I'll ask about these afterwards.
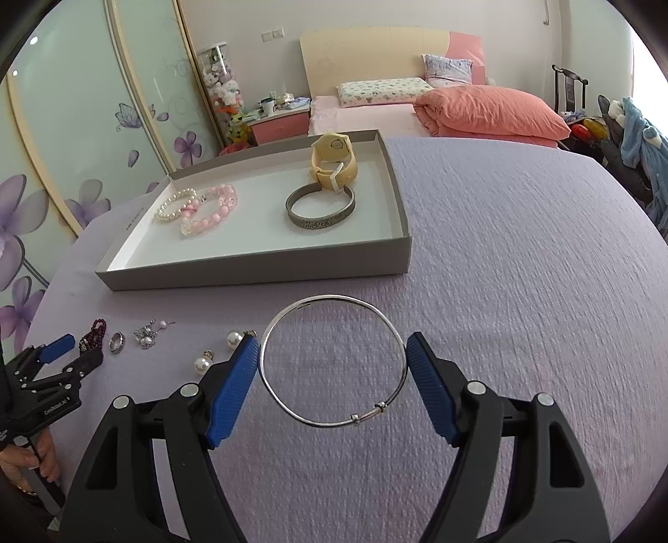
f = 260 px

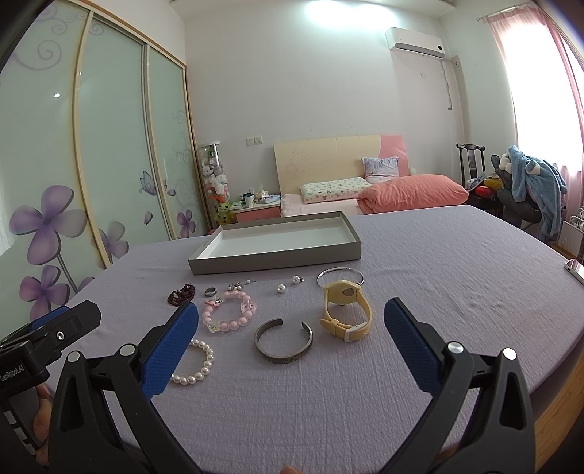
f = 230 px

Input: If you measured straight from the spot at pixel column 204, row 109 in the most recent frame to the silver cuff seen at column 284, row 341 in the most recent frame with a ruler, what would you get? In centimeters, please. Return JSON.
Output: {"answer_cm": 259.6}
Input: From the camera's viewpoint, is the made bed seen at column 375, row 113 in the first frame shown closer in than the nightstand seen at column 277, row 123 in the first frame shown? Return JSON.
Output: {"answer": true}
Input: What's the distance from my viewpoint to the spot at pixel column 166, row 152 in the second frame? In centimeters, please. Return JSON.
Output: {"answer_cm": 164.4}
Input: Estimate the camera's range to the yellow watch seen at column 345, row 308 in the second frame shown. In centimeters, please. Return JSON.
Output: {"answer_cm": 27.2}
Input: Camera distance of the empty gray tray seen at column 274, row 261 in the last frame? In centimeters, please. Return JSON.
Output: {"answer_cm": 38.9}
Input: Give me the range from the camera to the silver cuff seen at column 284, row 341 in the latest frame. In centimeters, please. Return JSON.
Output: {"answer_cm": 23.6}
